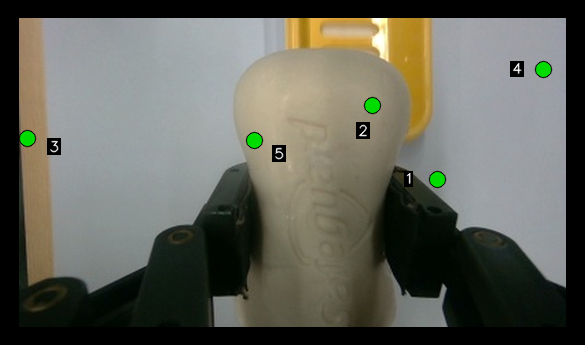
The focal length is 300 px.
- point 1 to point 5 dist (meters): 0.207
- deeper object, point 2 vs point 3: point 3
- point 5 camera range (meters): 0.071
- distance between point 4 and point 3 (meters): 0.394
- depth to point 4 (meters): 0.241
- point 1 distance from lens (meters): 0.236
